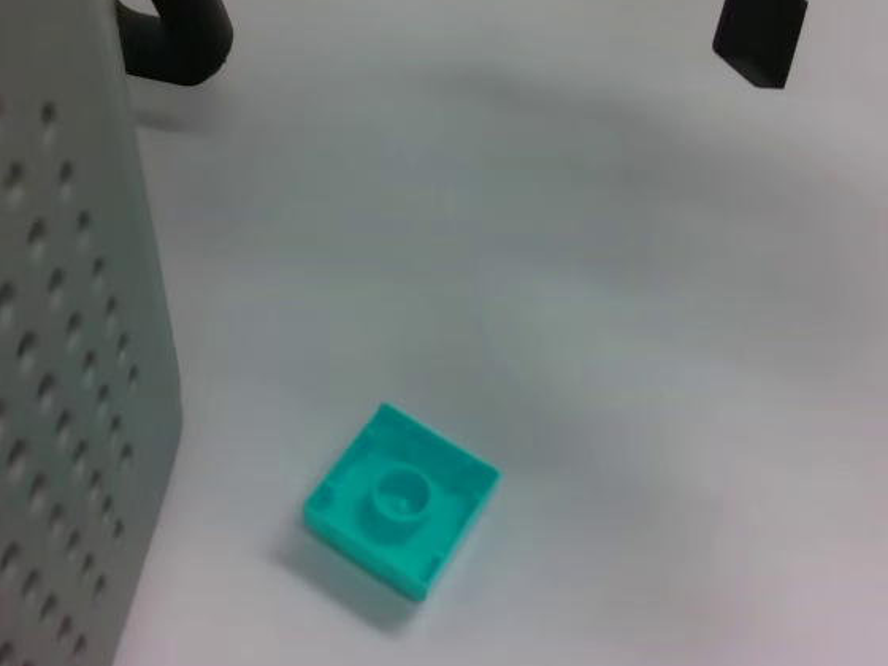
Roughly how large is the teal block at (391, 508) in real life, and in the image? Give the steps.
True size: about 3.2 cm
Edges: (358, 561), (438, 435)
Size in the image = sqrt((438 - 358)^2 + (561 - 435)^2) = 149 px
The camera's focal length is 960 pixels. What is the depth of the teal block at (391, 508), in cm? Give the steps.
Distance = focal length * true size / size in the image = 960 * 3.2 / 149 = 20.6 cm
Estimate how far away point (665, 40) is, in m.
0.310
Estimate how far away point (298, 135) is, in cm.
28.2
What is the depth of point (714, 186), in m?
0.275
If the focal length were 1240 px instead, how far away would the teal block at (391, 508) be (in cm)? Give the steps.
Distance = focal length * true size / size in the image = 1240 * 3.2 / 149 = 26.6 cm
